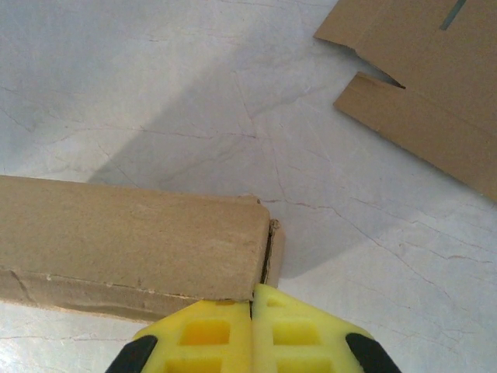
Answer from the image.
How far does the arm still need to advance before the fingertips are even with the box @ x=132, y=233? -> 1.9 cm.
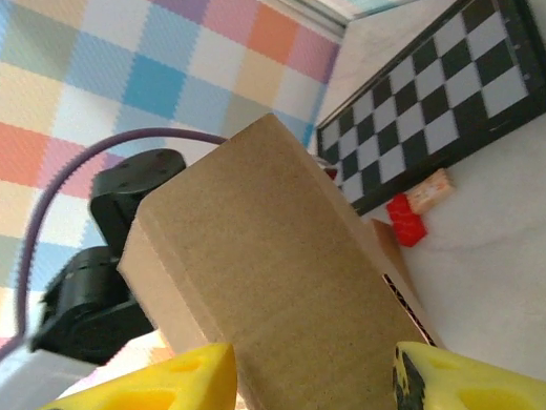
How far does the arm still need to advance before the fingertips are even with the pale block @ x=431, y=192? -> 38.8 cm.
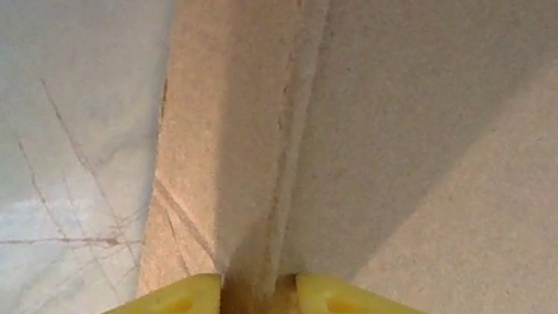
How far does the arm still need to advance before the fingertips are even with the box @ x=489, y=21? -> 1.5 cm.
